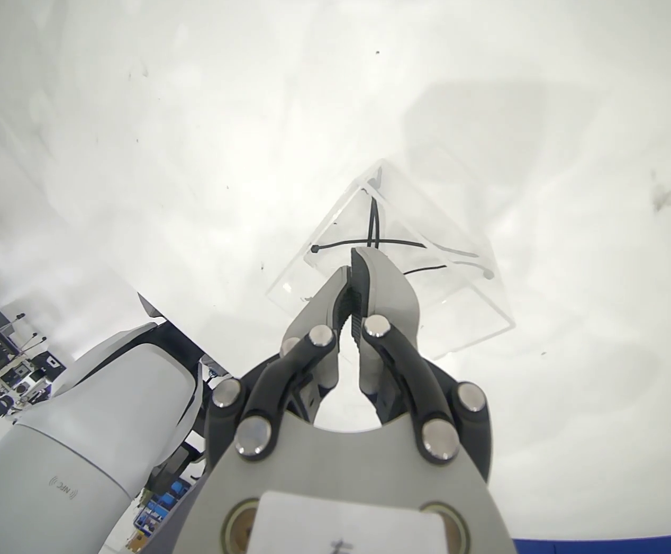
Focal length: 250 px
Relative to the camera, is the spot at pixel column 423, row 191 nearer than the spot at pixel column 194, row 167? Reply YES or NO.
YES
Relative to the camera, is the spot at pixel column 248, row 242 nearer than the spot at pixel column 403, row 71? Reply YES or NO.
NO
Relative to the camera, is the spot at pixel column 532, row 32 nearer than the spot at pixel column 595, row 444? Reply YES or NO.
YES
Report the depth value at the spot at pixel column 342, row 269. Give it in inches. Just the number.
4.8
